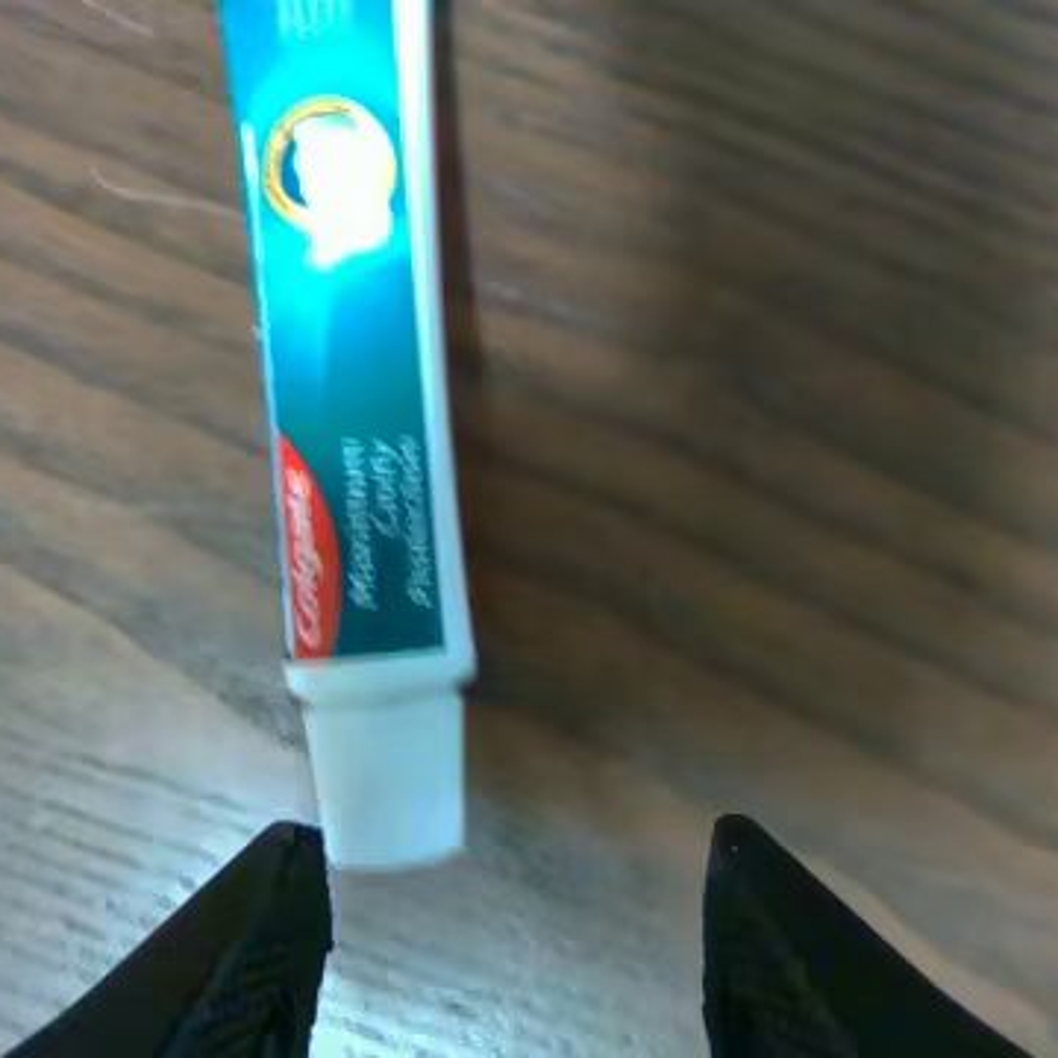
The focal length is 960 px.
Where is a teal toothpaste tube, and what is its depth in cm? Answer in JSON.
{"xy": [327, 57], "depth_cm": 10.6}
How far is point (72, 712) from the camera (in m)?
0.124
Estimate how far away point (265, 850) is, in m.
0.085
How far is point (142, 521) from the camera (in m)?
0.124
